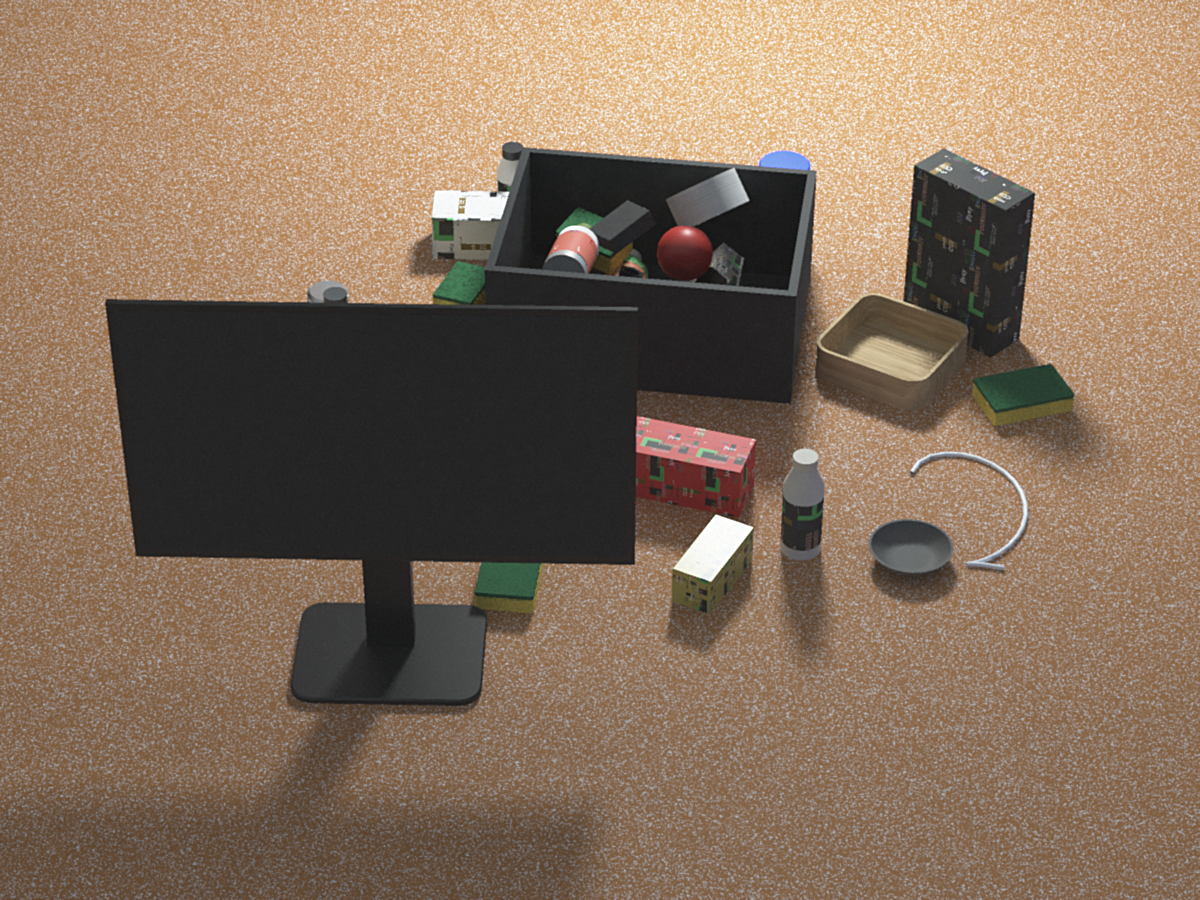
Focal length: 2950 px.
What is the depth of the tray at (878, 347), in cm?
391.1
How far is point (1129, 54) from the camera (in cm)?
454.8
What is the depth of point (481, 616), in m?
3.482
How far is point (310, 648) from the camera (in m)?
3.436
